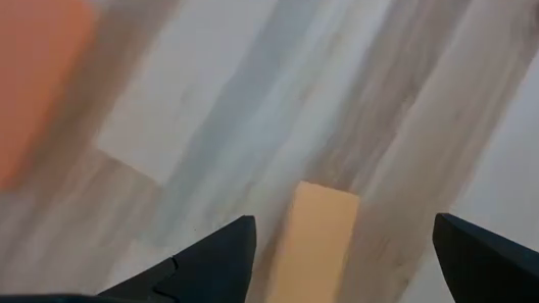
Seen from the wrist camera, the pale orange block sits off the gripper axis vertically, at 0.033m down.
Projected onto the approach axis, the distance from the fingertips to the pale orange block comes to 0.037m.
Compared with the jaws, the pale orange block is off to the left.
